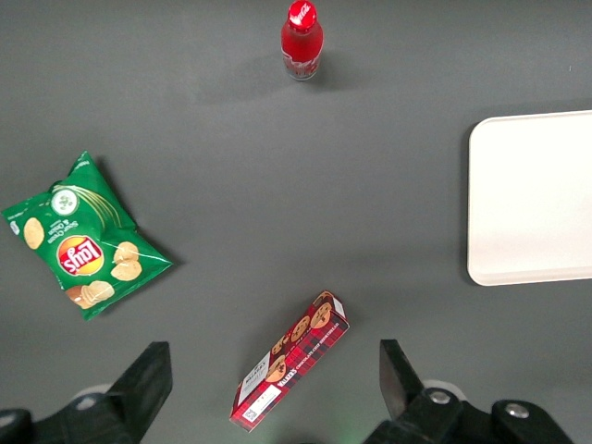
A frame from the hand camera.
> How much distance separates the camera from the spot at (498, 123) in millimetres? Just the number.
536
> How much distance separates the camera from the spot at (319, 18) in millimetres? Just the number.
510
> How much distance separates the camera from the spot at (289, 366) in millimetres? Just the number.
520
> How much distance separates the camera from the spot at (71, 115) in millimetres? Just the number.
534
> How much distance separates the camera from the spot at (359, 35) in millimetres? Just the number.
514
